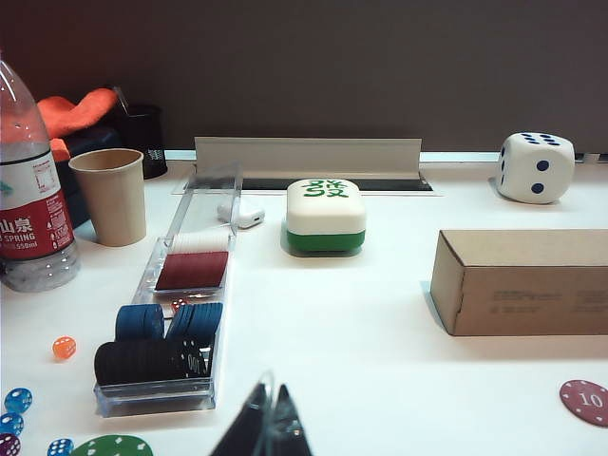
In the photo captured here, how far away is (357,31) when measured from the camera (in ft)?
2.157

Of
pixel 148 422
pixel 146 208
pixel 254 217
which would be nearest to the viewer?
pixel 148 422

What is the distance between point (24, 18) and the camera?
2.116 ft

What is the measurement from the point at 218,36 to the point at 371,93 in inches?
9.98

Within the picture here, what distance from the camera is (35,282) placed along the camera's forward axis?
0.403 m

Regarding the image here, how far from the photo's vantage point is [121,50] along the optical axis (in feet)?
2.196

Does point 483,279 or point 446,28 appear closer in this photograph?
point 483,279

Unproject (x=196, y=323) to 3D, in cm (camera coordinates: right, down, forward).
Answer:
(-8.6, 7.0, 32.0)

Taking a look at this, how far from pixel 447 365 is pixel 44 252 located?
362 mm

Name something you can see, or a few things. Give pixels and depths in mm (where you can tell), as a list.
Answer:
- box (522, 280): 338 mm
- clear chip tray (180, 305)
- red chip (585, 402): 298 mm

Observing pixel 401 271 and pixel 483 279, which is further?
pixel 401 271

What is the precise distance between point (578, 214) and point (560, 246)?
10.43 inches

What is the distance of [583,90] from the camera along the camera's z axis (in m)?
0.702

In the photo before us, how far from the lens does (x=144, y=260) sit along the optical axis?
463mm

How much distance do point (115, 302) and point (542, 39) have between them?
697 millimetres

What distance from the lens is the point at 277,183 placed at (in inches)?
26.36

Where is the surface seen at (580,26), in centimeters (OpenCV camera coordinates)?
(40.9, -30.9, 65.5)

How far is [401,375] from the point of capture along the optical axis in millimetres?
321
